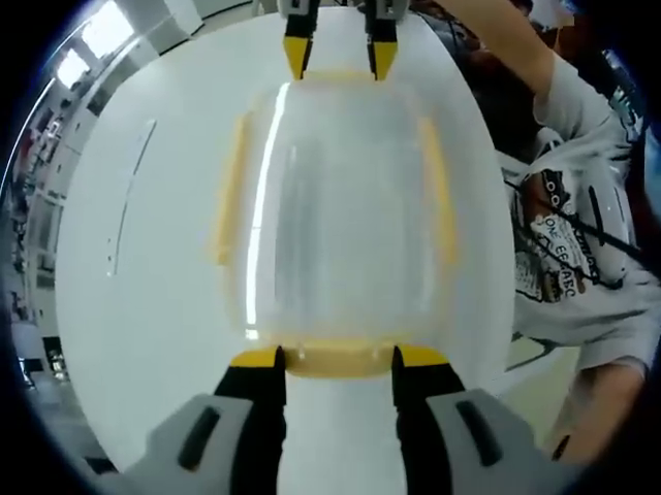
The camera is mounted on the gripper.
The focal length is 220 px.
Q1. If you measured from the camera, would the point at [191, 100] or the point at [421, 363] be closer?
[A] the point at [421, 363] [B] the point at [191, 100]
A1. A

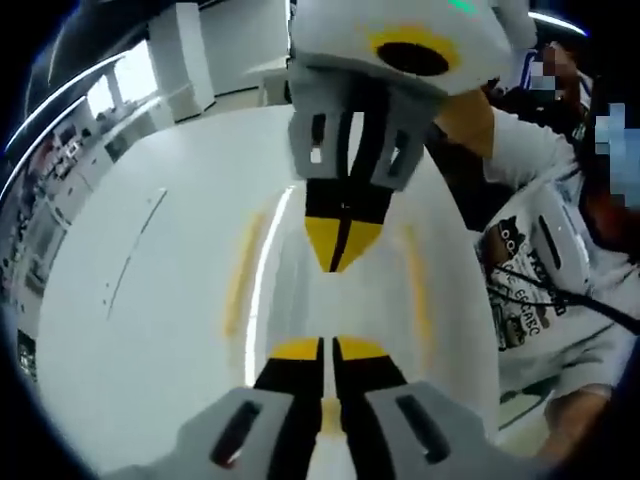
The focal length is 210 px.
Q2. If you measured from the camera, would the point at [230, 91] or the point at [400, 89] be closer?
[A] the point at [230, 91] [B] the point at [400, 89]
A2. B

